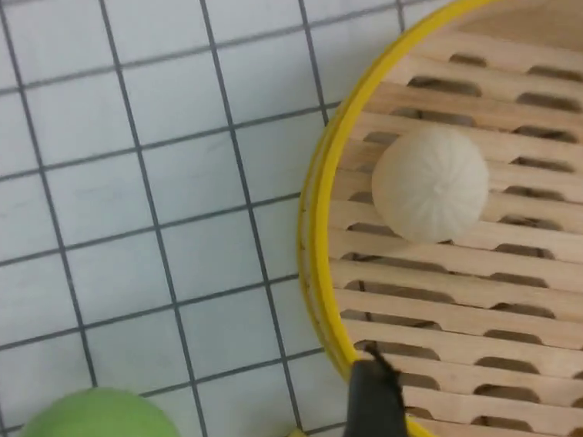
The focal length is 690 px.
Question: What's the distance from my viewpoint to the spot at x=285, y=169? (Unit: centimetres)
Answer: Approx. 35.5 centimeters

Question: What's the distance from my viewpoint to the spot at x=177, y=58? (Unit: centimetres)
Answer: Approx. 34.8 centimeters

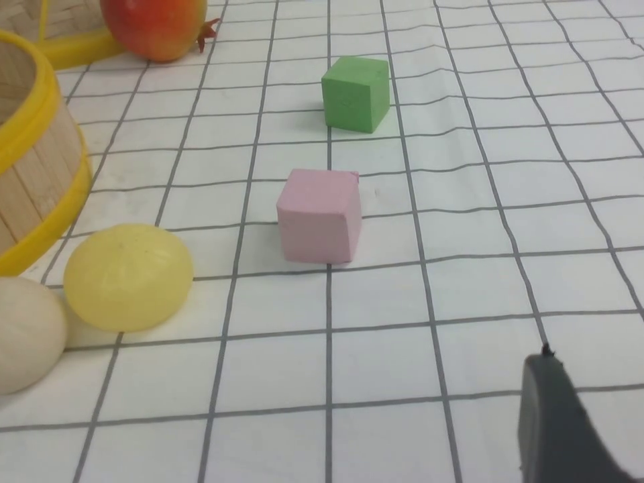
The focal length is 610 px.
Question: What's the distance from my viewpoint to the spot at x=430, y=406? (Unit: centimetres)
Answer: Approx. 24.7 centimeters

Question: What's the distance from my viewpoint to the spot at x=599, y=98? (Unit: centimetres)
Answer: Approx. 39.0 centimeters

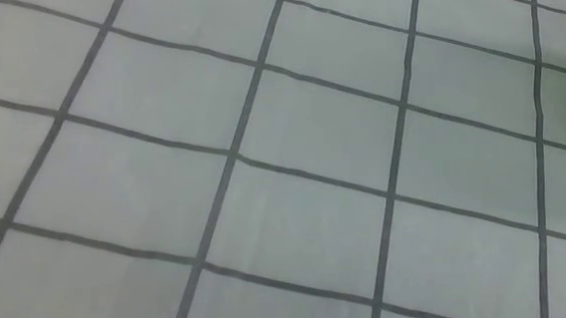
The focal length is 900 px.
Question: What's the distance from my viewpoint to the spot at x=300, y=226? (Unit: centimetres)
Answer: Approx. 24.9 centimeters

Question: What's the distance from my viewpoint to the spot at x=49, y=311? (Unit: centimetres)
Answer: Approx. 22.1 centimeters

